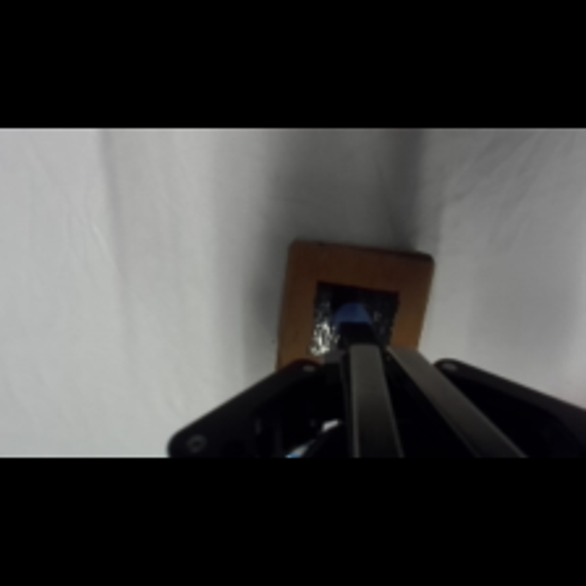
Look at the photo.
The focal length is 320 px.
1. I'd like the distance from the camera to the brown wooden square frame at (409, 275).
Approximately 190 millimeters.
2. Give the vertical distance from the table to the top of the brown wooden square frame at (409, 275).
It reaches 38 millimeters.
